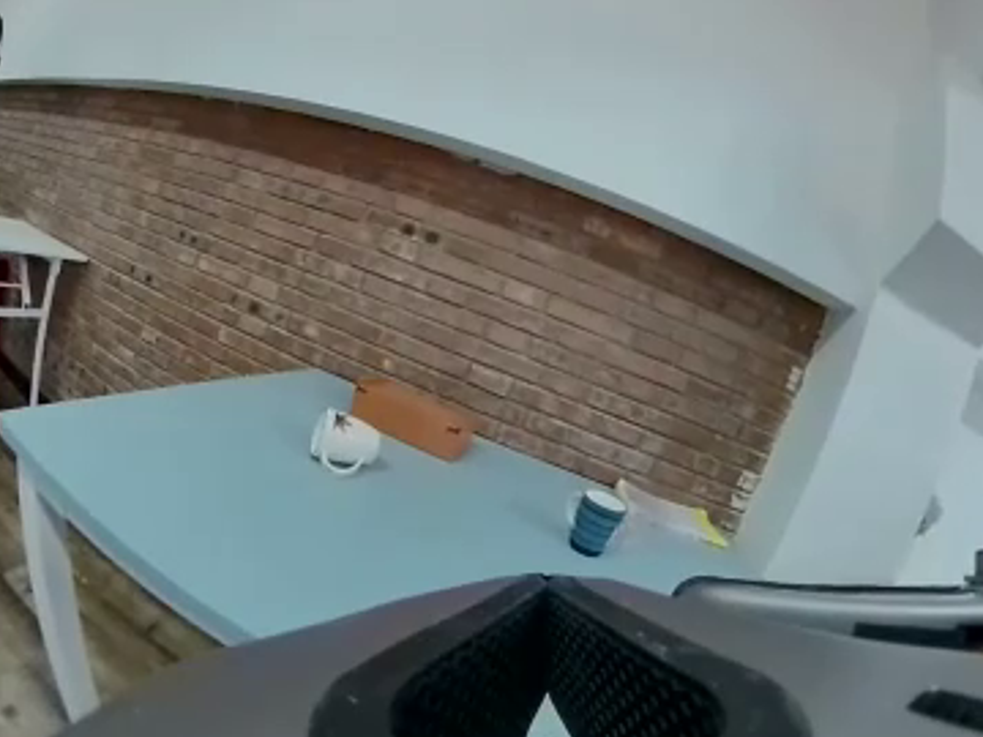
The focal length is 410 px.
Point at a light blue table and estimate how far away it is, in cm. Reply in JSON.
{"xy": [200, 506], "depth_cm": 37.0}
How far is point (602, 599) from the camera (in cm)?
9.7
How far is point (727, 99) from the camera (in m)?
0.818
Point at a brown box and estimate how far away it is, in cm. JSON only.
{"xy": [416, 418], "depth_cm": 79.4}
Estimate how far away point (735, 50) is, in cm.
80.3
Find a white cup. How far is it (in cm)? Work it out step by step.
Position in the image: (342, 443)
Edges: (315, 430), (376, 461)
Size in pixels = sqrt((376 - 315)^2 + (461 - 430)^2) = 68 px
Actual size ≈ 10.4 cm
Distance = focal length * actual size / size in pixels = 410 * 10.4 / 68 = 62.7 cm
